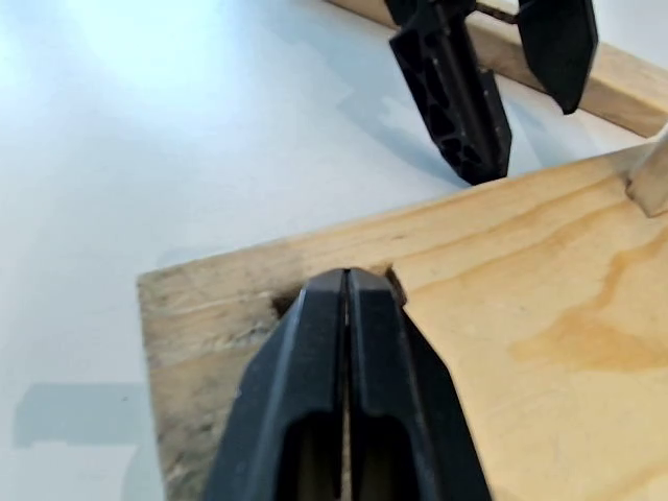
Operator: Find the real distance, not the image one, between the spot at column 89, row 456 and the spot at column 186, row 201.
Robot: 88 millimetres.
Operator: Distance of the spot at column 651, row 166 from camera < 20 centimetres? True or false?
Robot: True.
